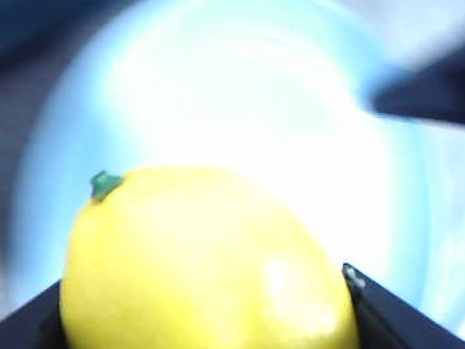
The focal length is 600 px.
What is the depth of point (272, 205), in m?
0.111
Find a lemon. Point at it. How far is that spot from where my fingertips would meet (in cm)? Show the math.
Where the fingertips would meet: pixel (215, 284), depth ≈ 13.3 cm
Lemon: pixel (207, 308), depth ≈ 9.3 cm
Ahead = object depth − fingertip depth = 9.3 − 13.3 = -4.0 cm
Right of the fingertips ≈ -0.1 cm
Down from the fingertips ≈ -0.4 cm
Straight-line distance = √(ahead² + right² + down²) = √((-4.0)² + (-0.1)² + (-0.4)²) = 4.0 cm
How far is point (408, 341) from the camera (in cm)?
9.5
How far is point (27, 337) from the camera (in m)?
0.097
